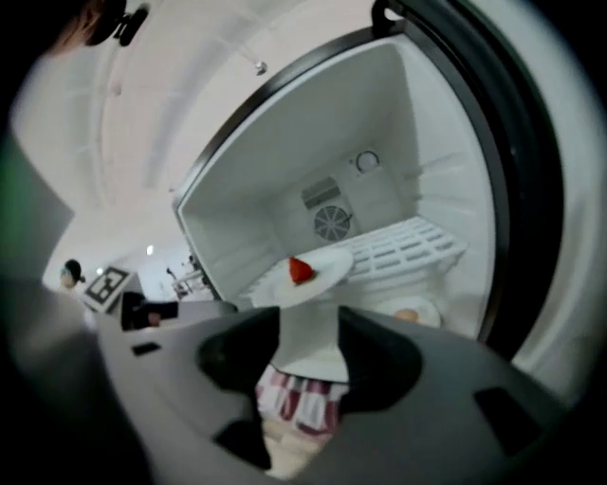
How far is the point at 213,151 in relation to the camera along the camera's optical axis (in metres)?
0.134

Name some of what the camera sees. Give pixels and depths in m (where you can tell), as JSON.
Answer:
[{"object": "plate", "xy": [327, 268]}, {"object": "small dish", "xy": [429, 314], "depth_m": 0.220}]

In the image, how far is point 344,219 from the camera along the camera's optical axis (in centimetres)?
30.7

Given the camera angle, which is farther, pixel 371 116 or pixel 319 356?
pixel 319 356

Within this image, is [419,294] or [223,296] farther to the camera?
[419,294]

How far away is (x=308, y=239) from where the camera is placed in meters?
0.363

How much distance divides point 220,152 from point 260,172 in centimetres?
9.2

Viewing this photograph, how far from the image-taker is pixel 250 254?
1.040 feet

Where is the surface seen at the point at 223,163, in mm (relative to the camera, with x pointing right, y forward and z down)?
(-103, 150, -94)

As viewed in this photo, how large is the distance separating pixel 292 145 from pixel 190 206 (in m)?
0.198

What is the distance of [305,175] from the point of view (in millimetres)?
313

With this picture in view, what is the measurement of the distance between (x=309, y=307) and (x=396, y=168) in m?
0.442

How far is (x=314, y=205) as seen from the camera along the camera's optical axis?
329mm

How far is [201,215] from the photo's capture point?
9.29 inches

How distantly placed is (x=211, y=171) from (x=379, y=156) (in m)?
0.293

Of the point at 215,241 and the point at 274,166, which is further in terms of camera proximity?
the point at 215,241

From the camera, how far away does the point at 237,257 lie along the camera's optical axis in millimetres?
284

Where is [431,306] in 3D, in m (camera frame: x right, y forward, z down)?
(0.269, 0.233, 0.145)
